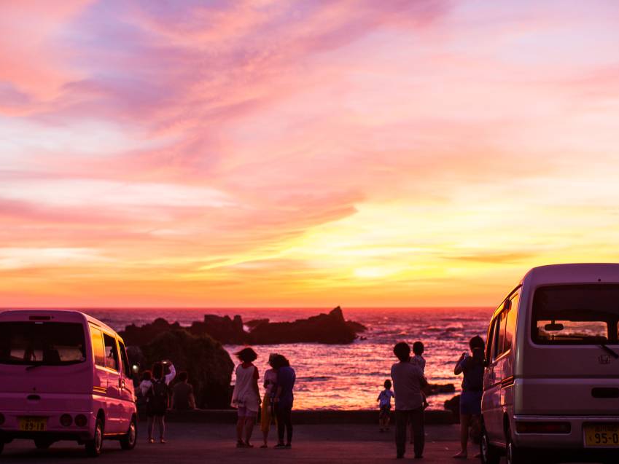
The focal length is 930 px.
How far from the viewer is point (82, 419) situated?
14697 millimetres

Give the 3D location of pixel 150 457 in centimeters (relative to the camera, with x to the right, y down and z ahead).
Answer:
(-257, 366, 1496)

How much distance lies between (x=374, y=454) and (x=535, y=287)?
7324mm

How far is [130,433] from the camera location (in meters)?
18.4

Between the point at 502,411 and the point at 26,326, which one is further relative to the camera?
the point at 26,326

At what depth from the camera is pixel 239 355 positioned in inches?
715

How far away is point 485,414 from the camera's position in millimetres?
13137

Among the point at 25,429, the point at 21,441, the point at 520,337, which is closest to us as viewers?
the point at 520,337

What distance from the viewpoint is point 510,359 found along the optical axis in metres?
10.5

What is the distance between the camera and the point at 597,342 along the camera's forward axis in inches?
400

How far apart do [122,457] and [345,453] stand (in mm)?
3908

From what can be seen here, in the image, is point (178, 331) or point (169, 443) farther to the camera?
point (178, 331)

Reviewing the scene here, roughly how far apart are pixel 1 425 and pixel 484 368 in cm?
756

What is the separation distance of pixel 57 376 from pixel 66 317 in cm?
93

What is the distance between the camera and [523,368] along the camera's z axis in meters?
10.1

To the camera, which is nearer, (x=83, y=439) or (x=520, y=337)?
(x=520, y=337)

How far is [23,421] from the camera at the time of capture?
14609 millimetres

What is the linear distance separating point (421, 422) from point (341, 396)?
46271 millimetres

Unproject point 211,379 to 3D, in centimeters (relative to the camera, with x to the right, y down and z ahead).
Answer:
(-426, 643, 4036)

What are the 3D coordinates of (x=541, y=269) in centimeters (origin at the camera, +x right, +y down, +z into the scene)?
(263, 43, 1053)

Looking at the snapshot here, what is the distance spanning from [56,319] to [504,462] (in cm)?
760

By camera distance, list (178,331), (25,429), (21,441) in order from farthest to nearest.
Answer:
1. (178,331)
2. (21,441)
3. (25,429)

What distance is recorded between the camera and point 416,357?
59.0ft
